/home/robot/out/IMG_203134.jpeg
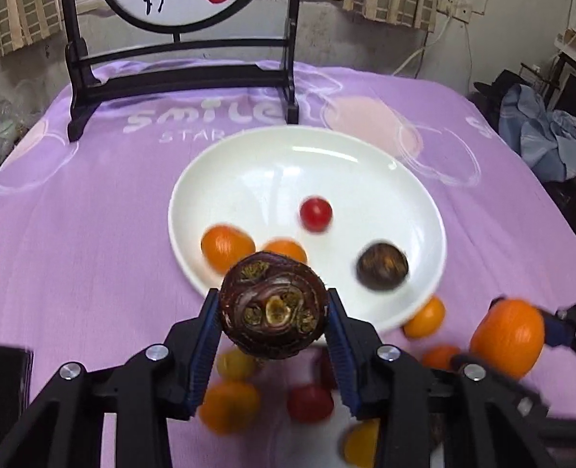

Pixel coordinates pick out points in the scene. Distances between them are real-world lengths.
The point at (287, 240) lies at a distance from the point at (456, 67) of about 130.8cm.
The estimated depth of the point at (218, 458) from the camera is 15.3cm.
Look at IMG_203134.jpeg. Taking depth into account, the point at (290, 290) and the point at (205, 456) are 14.6cm apart.
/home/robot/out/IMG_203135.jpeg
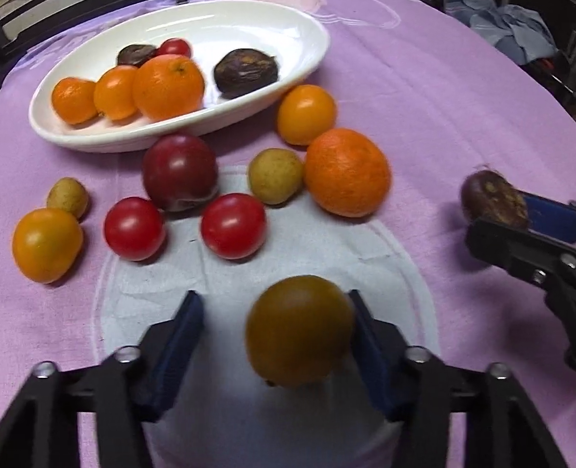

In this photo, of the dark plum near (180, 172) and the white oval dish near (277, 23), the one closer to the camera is the dark plum.
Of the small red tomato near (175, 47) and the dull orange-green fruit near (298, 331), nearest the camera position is the dull orange-green fruit.
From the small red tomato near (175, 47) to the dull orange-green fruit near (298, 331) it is 22.6cm.
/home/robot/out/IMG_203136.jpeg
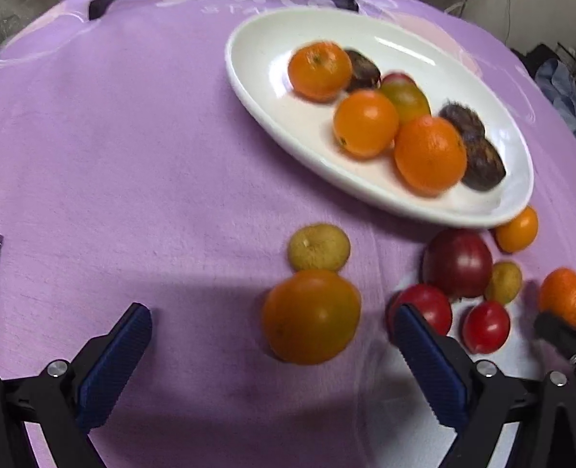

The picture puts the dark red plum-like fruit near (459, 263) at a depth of 12.2cm.
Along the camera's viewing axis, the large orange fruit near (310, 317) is 10.1cm out.
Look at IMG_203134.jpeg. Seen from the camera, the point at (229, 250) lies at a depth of 21.6cm.
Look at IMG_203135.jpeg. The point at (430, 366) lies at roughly 7.0cm from the camera.
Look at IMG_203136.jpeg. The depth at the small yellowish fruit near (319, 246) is 12.6cm.
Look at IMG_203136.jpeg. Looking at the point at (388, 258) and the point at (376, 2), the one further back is the point at (376, 2).
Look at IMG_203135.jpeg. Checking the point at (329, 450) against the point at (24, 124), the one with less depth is the point at (329, 450).
